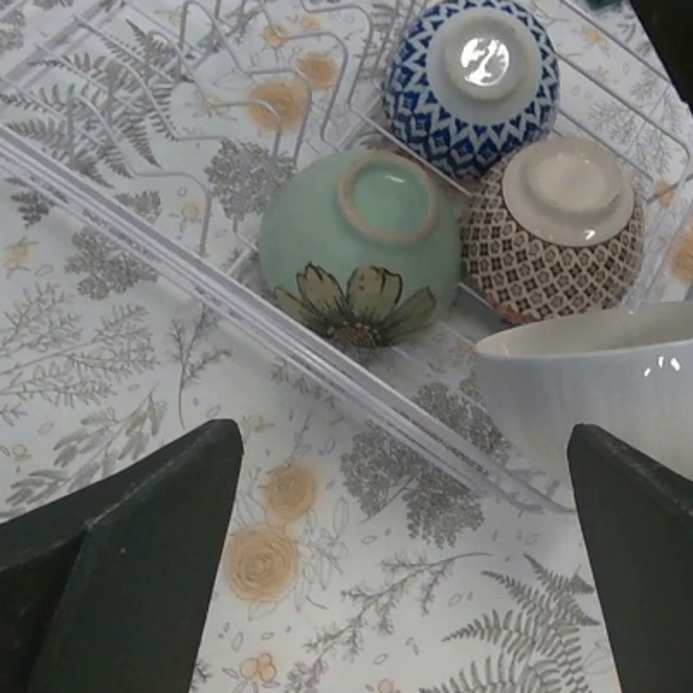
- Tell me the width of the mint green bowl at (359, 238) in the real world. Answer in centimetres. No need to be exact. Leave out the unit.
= 11
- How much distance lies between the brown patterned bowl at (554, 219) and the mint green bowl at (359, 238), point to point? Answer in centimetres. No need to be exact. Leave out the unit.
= 11
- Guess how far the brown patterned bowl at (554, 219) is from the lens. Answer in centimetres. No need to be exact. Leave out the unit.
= 36
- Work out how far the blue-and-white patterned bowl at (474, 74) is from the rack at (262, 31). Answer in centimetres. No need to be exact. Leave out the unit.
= 17
